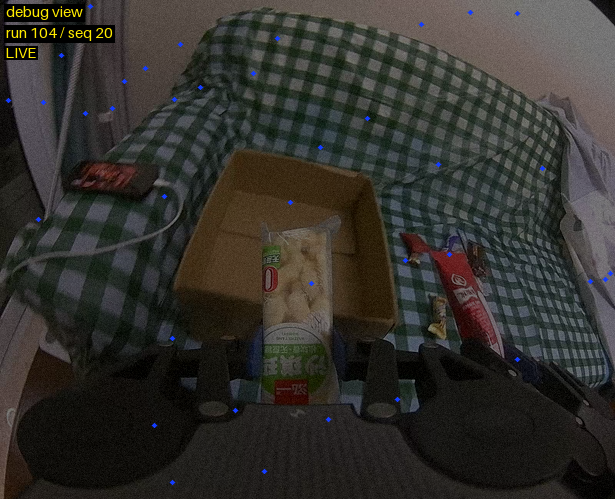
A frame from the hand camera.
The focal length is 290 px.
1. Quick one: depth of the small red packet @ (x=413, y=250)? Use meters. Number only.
0.596
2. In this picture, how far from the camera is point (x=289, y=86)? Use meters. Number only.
0.646
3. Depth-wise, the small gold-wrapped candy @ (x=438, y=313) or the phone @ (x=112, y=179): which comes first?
phone
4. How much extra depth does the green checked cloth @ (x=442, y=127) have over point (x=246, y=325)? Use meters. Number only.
0.324
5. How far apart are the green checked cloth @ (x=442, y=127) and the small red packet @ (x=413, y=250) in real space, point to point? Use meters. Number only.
0.388
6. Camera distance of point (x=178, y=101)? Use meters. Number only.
0.582
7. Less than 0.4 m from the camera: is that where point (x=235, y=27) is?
no
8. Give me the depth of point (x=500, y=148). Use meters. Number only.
0.675
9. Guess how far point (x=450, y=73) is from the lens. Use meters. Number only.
0.591
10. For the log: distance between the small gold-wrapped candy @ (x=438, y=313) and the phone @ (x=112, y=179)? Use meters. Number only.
0.598
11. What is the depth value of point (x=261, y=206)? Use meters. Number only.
0.581
